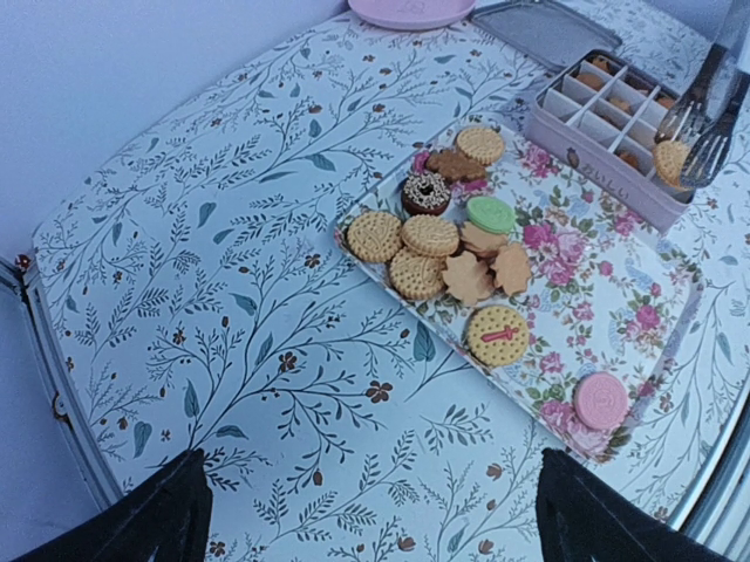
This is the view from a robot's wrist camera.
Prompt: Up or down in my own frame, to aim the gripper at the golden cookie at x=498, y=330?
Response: Down.

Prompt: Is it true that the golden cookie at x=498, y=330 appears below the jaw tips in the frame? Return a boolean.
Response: False.

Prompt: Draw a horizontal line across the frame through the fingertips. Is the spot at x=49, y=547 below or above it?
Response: Below.

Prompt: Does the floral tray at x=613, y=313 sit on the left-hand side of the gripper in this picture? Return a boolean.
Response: False

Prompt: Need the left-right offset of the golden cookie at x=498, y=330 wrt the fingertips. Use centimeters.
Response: Right by 9 cm.

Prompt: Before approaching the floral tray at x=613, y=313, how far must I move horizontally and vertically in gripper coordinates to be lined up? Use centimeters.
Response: Right by 20 cm / down by 7 cm.

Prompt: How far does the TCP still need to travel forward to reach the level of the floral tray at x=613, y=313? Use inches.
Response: ~7 in.

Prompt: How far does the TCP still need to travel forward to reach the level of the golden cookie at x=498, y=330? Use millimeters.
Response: ~182 mm.

